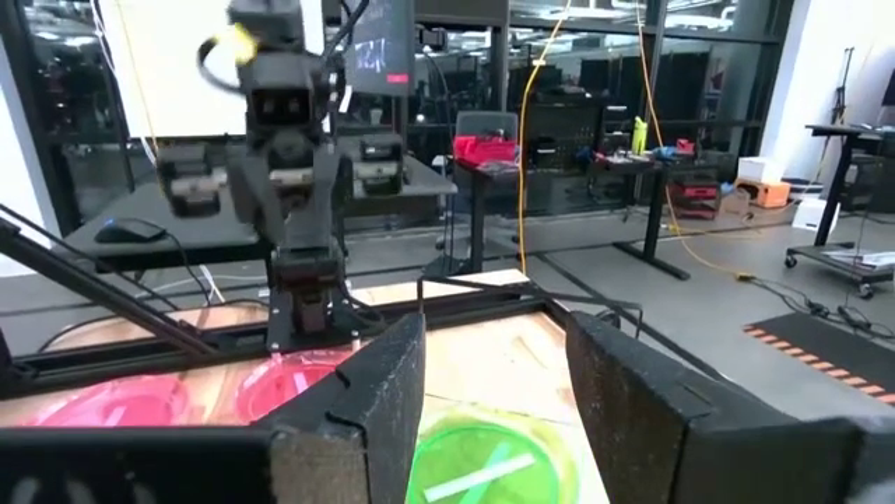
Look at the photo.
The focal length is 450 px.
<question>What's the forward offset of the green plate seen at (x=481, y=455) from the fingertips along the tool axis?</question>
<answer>~0.208 m</answer>
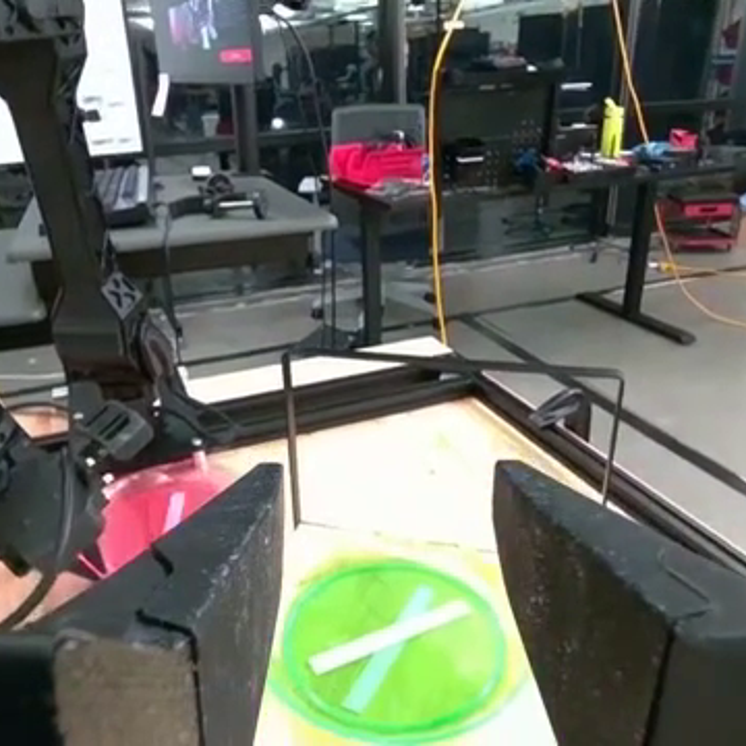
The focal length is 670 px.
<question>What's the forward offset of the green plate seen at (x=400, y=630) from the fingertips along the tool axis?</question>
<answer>~0.206 m</answer>
